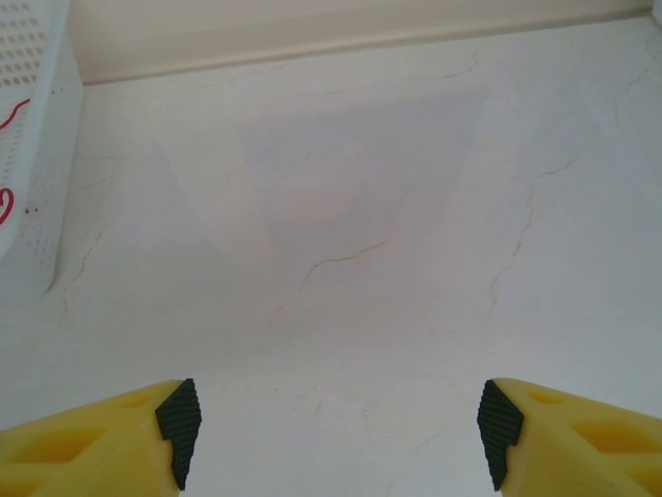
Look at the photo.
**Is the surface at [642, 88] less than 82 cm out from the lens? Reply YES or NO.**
YES.

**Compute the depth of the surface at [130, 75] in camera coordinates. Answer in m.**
0.519 m.

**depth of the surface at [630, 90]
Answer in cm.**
47.1 cm.

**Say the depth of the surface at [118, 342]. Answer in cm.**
33.4 cm.

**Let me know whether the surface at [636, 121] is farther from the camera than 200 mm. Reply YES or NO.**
YES.

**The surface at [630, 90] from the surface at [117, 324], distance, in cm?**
60.0 cm.

